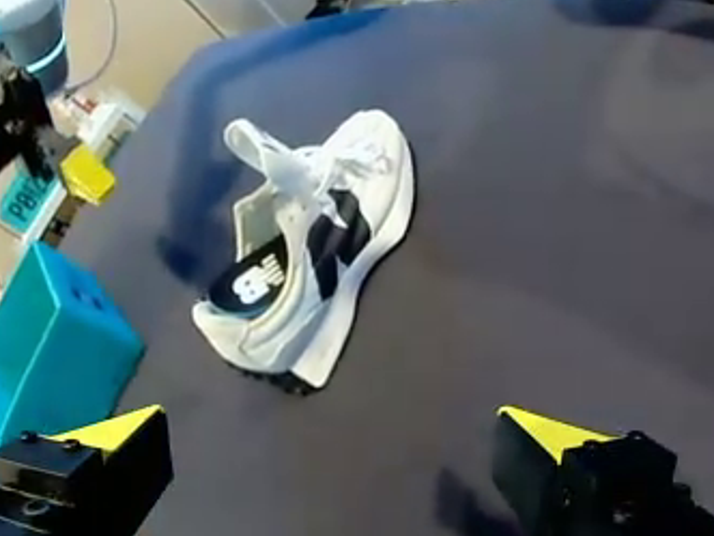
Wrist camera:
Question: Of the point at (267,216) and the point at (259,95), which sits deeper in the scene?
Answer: The point at (259,95) lies farther out.

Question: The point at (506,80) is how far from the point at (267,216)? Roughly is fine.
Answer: It's about 29 cm.

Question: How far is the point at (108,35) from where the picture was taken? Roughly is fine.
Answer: About 175 cm.

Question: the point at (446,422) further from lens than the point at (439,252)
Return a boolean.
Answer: false

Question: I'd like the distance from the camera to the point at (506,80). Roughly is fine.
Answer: It's roughly 45 cm from the lens.

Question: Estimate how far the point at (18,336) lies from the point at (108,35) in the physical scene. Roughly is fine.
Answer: It's about 171 cm.

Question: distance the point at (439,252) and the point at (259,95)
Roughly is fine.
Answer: ~50 cm

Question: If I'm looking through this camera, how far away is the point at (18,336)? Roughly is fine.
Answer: Maybe 71 cm.

